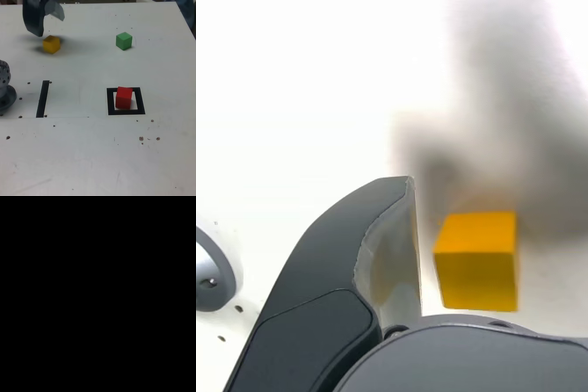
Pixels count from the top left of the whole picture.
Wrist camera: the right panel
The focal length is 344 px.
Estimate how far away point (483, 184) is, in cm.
19.3
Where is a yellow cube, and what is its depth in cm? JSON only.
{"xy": [479, 260], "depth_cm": 17.0}
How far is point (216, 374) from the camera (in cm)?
41.9
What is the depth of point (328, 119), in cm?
20.1
